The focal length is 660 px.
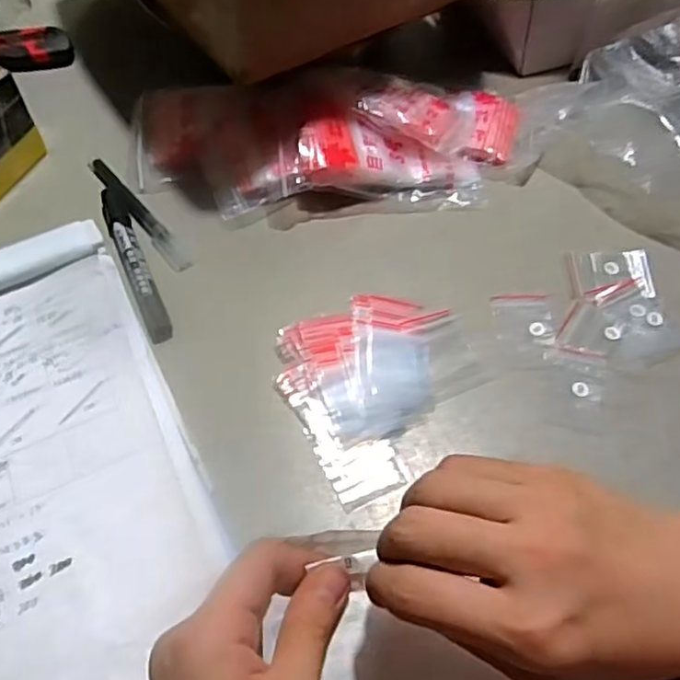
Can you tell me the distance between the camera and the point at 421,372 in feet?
1.372

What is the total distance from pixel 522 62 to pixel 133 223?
355mm

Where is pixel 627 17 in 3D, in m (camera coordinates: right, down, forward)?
(0.244, -0.275, 0.560)

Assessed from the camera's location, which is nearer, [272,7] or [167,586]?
[167,586]

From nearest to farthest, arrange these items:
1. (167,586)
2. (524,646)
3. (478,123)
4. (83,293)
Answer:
(524,646)
(167,586)
(83,293)
(478,123)

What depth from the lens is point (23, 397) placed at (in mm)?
402

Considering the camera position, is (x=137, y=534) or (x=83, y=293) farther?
(x=83, y=293)

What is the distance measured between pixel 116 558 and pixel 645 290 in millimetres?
376

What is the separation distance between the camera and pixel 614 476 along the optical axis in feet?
1.274

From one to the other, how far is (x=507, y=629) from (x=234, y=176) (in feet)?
1.224

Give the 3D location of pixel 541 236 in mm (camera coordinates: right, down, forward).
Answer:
(145, -75, 474)

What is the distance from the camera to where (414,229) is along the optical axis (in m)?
0.481

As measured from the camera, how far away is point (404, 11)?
19.59 inches

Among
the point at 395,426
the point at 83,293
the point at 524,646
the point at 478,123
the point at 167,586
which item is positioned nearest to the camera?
the point at 524,646

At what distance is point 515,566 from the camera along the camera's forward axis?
0.231 m

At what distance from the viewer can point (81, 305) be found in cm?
43.7

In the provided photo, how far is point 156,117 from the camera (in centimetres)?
52.8

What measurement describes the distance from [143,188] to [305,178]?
0.129 m

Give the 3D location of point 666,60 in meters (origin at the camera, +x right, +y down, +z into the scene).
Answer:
(0.256, -0.219, 0.515)

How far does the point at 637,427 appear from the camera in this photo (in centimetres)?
40.7

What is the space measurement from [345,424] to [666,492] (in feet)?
0.626

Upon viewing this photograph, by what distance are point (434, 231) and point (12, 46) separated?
0.408 metres

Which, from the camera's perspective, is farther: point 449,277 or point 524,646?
point 449,277
